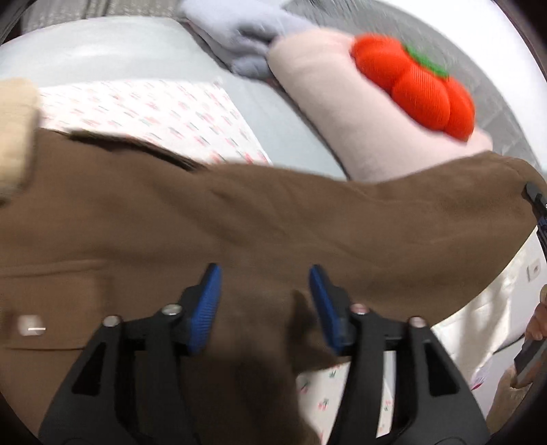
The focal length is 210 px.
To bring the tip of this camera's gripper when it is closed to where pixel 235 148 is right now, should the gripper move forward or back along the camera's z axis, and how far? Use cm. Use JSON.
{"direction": "forward", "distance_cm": 12.4}

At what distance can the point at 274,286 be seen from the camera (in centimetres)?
14.2

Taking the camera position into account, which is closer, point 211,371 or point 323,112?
point 211,371

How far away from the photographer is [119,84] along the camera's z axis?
8.80 inches

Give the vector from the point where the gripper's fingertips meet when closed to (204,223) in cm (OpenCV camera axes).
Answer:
(-4.5, -3.2, 2.7)

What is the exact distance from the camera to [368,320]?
66 millimetres

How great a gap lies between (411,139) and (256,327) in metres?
0.372

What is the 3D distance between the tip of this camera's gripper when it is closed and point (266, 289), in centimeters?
1.6

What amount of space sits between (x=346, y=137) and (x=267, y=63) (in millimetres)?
296

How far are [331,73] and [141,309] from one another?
1.637ft

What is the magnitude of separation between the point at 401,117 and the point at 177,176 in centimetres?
38.1

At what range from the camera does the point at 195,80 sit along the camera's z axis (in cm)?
32.5

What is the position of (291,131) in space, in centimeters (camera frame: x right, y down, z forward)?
(5.0, -16.2, 36.6)

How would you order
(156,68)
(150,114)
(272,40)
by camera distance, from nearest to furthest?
(150,114) < (156,68) < (272,40)

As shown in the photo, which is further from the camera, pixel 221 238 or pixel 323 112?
pixel 323 112

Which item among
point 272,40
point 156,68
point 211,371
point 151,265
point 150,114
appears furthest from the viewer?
point 272,40

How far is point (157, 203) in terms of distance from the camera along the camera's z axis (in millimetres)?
150

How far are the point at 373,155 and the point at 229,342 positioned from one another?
34.5 cm

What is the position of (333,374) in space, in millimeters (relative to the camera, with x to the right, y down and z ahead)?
(65, 145, 151)

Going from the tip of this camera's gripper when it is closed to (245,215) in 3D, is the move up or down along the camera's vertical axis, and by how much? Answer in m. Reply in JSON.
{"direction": "up", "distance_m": 0.038}

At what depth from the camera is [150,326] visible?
0.204 ft

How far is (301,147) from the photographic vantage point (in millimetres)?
349

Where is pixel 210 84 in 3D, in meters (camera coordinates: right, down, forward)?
(-0.104, -0.262, 0.338)

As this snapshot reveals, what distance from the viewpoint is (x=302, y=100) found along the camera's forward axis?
0.387 metres

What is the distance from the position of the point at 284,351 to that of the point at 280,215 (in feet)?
0.356

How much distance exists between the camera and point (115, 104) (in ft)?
0.640

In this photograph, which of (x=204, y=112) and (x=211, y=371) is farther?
(x=204, y=112)
